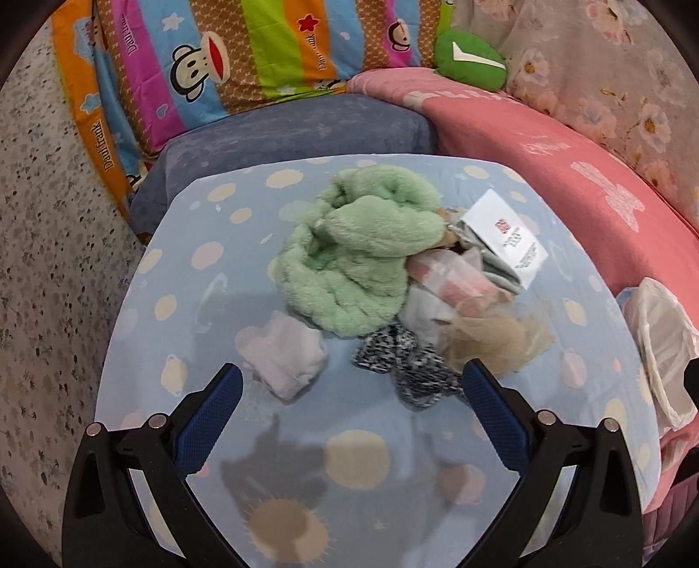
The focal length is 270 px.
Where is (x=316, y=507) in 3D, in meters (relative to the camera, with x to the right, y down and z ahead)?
(-0.025, 0.165, 0.146)

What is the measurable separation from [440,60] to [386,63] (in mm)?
292

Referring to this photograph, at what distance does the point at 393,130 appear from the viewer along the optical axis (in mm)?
620

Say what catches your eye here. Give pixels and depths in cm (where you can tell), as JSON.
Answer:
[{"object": "brown cloth", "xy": [448, 235]}, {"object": "white wad", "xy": [284, 354], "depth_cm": 18.9}, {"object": "table", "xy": [183, 271], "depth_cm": 28.7}, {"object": "leopard scrunchie", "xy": [406, 367], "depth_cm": 19.3}, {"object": "green towel", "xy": [362, 258], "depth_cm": 20.5}, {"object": "trash bin", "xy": [664, 344]}]

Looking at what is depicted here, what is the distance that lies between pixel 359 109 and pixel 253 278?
670mm

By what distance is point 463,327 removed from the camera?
16.9 centimetres

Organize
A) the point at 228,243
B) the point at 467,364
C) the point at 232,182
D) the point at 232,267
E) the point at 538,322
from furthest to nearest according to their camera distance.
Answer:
the point at 232,182, the point at 228,243, the point at 232,267, the point at 538,322, the point at 467,364

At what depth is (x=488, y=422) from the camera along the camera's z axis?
0.267ft

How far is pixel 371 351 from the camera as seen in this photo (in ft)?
0.704

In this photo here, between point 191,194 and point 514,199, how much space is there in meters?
0.561

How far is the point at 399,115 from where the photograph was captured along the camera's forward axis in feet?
2.131

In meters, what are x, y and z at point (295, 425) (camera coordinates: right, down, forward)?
(-0.043, 0.111, 0.187)

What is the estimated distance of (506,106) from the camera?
66.5 cm

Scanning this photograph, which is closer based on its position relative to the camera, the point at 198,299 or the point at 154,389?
the point at 154,389

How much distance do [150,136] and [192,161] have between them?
0.303 metres

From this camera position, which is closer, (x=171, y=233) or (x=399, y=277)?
(x=399, y=277)

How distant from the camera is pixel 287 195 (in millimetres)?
372

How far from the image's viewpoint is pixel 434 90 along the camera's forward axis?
2.224ft
